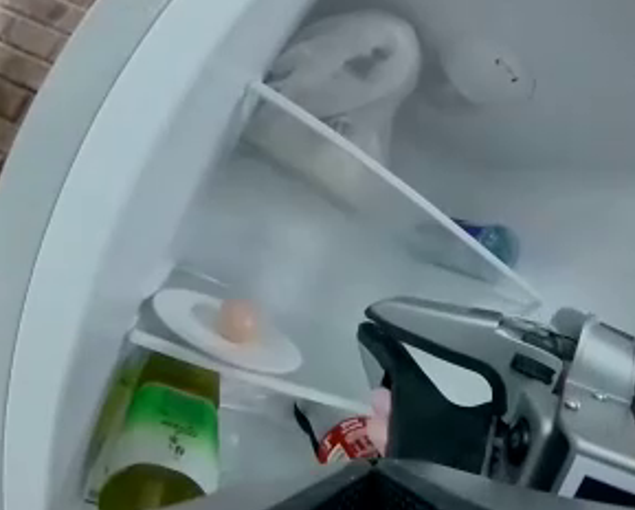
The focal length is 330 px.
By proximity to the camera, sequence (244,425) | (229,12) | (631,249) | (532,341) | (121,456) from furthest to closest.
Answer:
(244,425)
(631,249)
(121,456)
(532,341)
(229,12)

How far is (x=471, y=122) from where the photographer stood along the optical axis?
1.507ft

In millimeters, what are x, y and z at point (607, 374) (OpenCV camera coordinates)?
(110, 44, 92)

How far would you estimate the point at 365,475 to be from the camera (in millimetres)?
86

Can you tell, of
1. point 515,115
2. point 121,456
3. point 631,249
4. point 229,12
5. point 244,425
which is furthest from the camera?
point 244,425

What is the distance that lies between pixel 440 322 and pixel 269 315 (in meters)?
0.423

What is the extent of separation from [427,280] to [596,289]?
0.297m

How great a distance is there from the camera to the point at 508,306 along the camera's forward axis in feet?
1.325

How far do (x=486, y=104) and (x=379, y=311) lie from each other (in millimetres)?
374

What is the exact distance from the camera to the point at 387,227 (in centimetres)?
58.5

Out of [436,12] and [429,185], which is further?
[429,185]

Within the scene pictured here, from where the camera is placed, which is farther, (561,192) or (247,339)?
(561,192)

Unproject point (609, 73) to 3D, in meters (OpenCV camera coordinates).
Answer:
(0.276, -0.193, 0.235)

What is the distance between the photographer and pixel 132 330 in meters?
0.234

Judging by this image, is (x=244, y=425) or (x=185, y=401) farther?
(x=244, y=425)

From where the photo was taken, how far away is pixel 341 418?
0.439 meters

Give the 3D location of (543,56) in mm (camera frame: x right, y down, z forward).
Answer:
(223, -217, 274)

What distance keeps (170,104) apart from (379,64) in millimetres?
310

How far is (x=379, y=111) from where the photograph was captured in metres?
0.412

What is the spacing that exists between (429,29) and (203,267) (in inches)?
17.29

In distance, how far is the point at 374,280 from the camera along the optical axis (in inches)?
23.52

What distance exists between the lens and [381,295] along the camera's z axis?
60.6cm

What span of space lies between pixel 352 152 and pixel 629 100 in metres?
0.301
